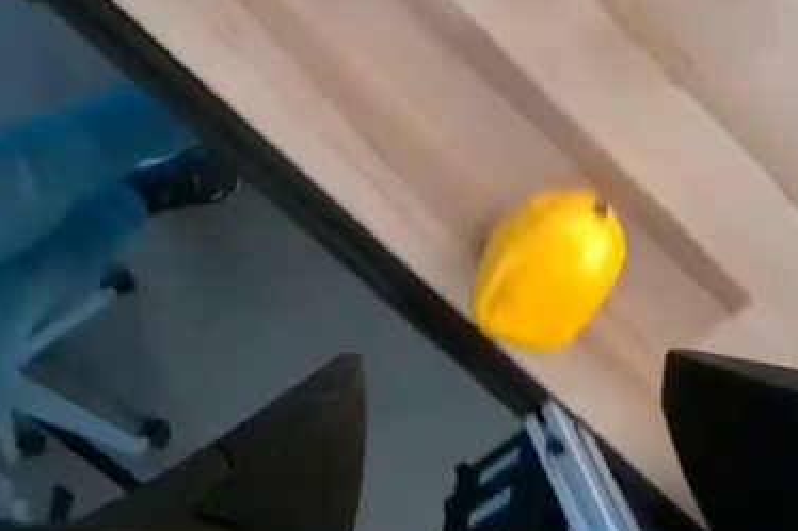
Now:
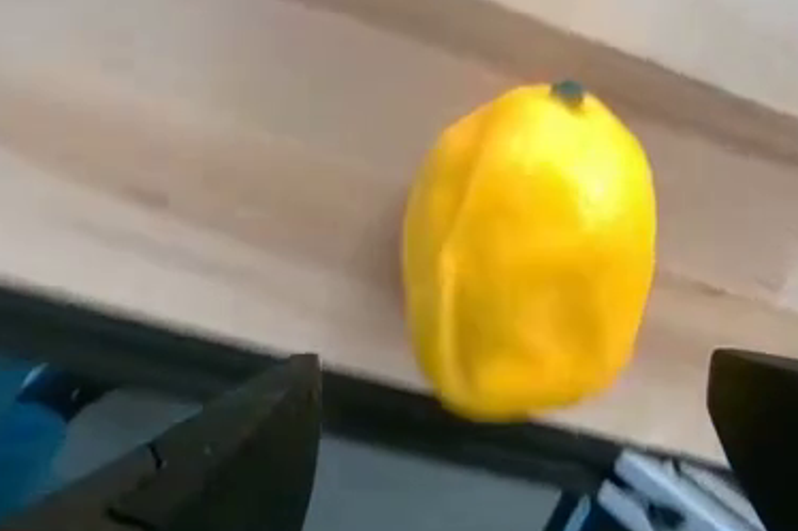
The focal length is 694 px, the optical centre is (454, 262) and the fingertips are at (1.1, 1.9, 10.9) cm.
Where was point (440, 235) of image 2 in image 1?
[511, 241]
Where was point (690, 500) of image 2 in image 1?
[573, 445]
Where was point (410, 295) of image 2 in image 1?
[483, 260]
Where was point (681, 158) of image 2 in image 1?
[654, 262]
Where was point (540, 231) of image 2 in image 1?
[554, 263]
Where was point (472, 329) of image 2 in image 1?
[503, 292]
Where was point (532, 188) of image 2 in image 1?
[560, 244]
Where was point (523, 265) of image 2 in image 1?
[539, 274]
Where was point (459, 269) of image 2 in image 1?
[511, 264]
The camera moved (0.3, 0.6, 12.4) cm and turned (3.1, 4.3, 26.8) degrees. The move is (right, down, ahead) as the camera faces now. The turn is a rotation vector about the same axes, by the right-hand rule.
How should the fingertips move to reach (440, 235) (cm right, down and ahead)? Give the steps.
In image 1: (511, 241)
Lens distortion: small
Corrected for the turn = (511, 241) rotated by (-3.1, -4.3, -26.8) degrees = (454, 266)
Disparity in y = 266 − 235 = 31 px
Pixels from centre = 266 − 262 = 4 px
Depth = (focal length × move down − pixels from centre × move ahead) / disparity = (694 × 0.6 − 4 × 12.4) / 31 = (416.4 − 49.6) / 31 = 366.8 / 31 = 11.8 cm
Right of the camera = (x − centre x) × depth / focal length = (440 − 454) × 11.8 / 694 = -0.2 cm
Down from the camera = (y − centre y) × depth / focal length = (235 − 262) × 11.8 / 694 = -0.5 cm
Offset = (right, down, depth) − fingertips = (-0.2, -0.5, 11.8) − (1.1, 1.9, 10.9) = (-1.3, -2.4, 0.9) cm
Between the fingers? no
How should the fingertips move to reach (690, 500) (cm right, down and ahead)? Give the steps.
In image 1: (573, 445)
Lens distortion: small
Corrected for the turn = (573, 445) rotated by (-3.1, -4.3, -26.8) degrees = (601, 420)
Disparity in x = 601 − 690 = -89 px
Pixels from centre = 601 − 454 = 147 px
Depth = (focal length × move right − pixels from centre × move ahead) / disparity = (694 × 0.3 − 147 × 12.4) / (-89) = (208.2 − 1822.8) / (-89) = -1614.6 / (-89) = 18.1 cm
Right of the camera = (x − centre x) × depth / focal length = (690 − 454) × 18.1 / 694 = 6.2 cm
Down from the camera = (y − centre y) × depth / focal length = (500 − 262) × 18.1 / 694 = 6.2 cm
Offset = (right, down, depth) − fingertips = (6.2, 6.2, 18.1) − (1.1, 1.9, 10.9) = (5.1, 4.3, 7.2) cm
Between the fingers? no
